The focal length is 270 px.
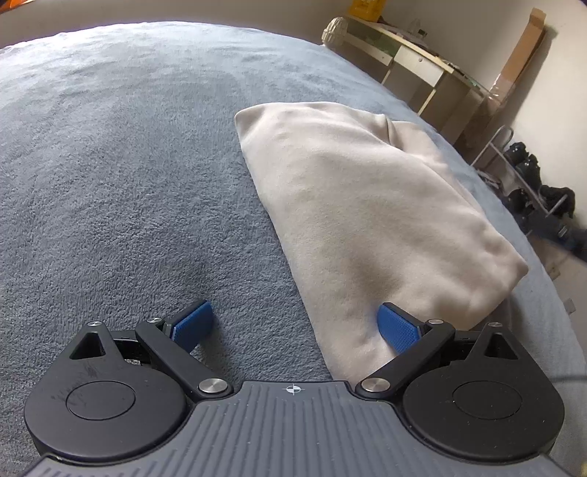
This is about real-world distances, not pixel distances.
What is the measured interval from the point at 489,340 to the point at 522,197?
4.152 feet

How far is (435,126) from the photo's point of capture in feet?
3.767

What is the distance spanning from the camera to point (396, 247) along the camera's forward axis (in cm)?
16.6

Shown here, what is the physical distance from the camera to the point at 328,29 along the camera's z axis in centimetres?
76.7

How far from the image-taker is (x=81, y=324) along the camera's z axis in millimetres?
103

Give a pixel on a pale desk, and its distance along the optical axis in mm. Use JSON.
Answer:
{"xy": [415, 62], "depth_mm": 937}

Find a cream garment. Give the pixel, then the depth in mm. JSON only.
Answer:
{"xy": [367, 206], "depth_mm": 171}

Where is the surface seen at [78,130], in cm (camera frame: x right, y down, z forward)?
(-20.2, -10.3, 17.7)

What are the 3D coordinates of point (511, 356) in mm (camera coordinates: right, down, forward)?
(70, 37, 61)

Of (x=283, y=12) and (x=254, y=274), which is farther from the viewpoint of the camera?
(x=283, y=12)

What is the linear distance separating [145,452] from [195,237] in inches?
5.35

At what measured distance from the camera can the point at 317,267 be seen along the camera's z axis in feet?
0.495

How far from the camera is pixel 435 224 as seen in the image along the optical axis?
18.1 centimetres

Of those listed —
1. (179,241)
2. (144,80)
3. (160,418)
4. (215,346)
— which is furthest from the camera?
(144,80)

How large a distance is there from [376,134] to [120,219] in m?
0.248

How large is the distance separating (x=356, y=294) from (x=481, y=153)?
127.9 cm

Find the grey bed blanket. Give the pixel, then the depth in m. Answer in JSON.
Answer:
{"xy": [110, 165], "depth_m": 0.168}

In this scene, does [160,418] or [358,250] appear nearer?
[160,418]

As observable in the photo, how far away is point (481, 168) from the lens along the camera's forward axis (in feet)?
3.605

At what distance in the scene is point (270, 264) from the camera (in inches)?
6.58
